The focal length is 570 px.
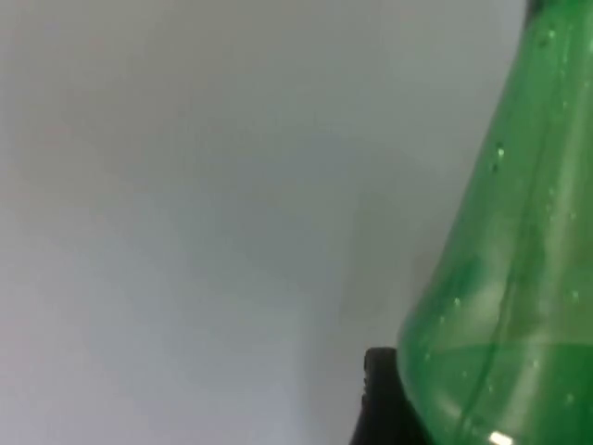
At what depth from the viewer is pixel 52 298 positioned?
0.15 metres

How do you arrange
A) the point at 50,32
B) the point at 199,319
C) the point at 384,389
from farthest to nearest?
the point at 199,319, the point at 50,32, the point at 384,389

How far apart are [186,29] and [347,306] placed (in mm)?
80

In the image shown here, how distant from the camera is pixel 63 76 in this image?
13.4cm

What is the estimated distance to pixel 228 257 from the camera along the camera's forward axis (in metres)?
0.15

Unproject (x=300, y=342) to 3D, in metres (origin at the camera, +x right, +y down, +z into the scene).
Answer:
(0.000, 0.030, 0.154)

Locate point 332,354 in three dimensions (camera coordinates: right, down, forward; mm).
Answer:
(9, 33, 155)

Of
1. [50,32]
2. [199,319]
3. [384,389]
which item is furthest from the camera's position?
[199,319]

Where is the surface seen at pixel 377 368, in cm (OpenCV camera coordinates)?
(1.4, 2.5, 10.5)

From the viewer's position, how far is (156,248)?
14.7 cm

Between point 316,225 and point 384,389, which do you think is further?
point 316,225

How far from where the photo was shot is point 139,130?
13.8 centimetres

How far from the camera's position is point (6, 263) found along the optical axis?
147 mm

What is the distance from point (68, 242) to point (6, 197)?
0.02 metres

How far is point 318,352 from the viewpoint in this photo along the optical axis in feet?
0.51

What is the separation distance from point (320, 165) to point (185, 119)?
35 millimetres

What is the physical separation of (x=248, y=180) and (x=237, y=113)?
17 millimetres

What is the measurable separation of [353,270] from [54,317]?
8.0cm

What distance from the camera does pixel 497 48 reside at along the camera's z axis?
13.4 centimetres

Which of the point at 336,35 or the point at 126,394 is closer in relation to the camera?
the point at 336,35

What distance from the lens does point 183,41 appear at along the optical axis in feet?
0.43
